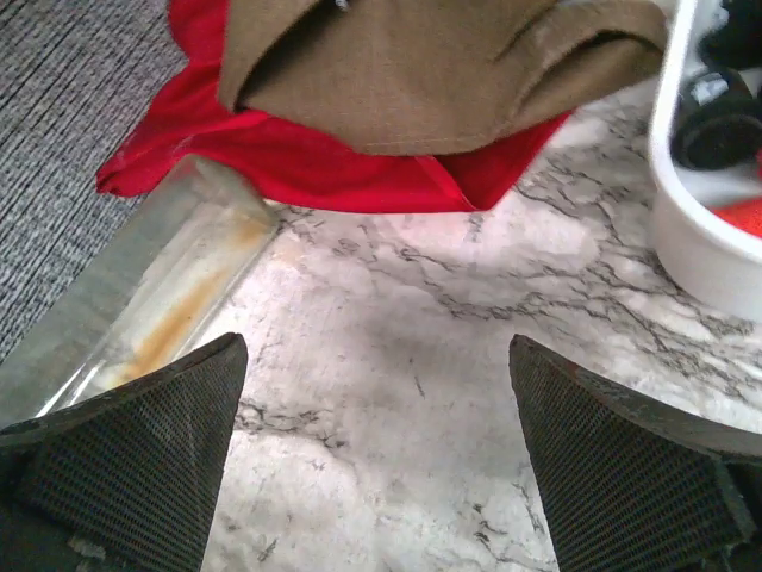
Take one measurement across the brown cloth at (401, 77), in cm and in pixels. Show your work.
True span ≈ 24.0 cm
Endpoints: (220, 77), (647, 77)
Span in the image = 647 - 220 = 427 px
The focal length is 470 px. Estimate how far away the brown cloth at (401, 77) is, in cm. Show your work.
Distance = focal length × true span / span in the image = 470 × 24.0 / 427 = 26.4 cm
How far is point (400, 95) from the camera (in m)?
0.247
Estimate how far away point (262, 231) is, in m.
0.280
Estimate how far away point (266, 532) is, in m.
0.200
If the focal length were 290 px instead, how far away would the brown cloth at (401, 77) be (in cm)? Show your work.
Distance = focal length × true span / span in the image = 290 × 24.0 / 427 = 16.3 cm
